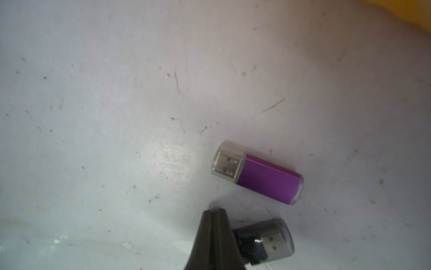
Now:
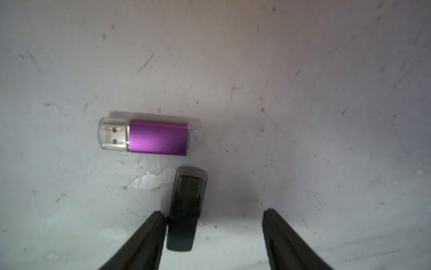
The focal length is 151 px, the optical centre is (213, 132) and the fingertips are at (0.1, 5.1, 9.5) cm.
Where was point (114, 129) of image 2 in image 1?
[228, 159]
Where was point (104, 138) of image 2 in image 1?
[217, 164]
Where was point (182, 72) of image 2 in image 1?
[306, 122]
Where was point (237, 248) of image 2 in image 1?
out of view
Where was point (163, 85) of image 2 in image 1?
[283, 130]
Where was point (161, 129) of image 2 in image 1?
[274, 174]
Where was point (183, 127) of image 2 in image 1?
[295, 178]
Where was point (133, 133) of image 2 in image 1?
[247, 169]
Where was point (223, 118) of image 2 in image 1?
[333, 176]
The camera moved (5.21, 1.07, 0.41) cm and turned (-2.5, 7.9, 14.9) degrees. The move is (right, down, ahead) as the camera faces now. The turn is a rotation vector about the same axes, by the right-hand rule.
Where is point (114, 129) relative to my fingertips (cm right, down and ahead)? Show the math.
Same point in image 1: (228, 159)
Lens distortion: small
Without the rotation = (228, 159) rotated by (2.5, -7.9, -14.9) degrees = (213, 150)
Disparity in x = 213 - 114 = 99 px
Pixels from centre = 213 - 213 = 0 px
Depth = (focal length * move right - pixels from centre * move ahead) / disparity = (151 * 5.21 - 0 * 0.41) / 99 = (786.71 - 0) / 99 = 786.71 / 99 = 7.9 cm
Right of the camera = (x - centre x) * depth / focal length = (114 - 213) * 7.9 / 151 = -5.2 cm
Down from the camera = (y - centre y) * depth / focal length = (129 - 132) * 7.9 / 151 = -0.2 cm
From the fingertips = (right, down, depth) - fingertips = (-5.2, -0.2, 7.9) - (0.1, 5.1, 9.5) = (-5.3, -5.3, -1.6) cm
If I closed now, would that point be between the fingertips? no
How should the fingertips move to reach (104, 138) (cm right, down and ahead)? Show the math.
Same point in image 1: (217, 164)
Lens distortion: small
Without the rotation = (217, 164) rotated by (2.5, -7.9, -14.9) degrees = (204, 158)
Disparity in x = 204 - 104 = 100 px
Pixels from centre = 204 - 213 = -9 px
Depth = (focal length * move right - pixels from centre * move ahead) / disparity = (151 * 5.21 - (-9) * 0.41) / 100 = (786.71 - (-3.69)) / 100 = 790.4 / 100 = 7.9 cm
Right of the camera = (x - centre x) * depth / focal length = (104 - 213) * 7.9 / 151 = -5.7 cm
Down from the camera = (y - centre y) * depth / focal length = (138 - 132) * 7.9 / 151 = 0.3 cm
From the fingertips = (right, down, depth) - fingertips = (-5.7, 0.3, 7.9) - (0.1, 5.1, 9.5) = (-5.8, -4.8, -1.6) cm
If I closed now, would that point be between the fingertips? no
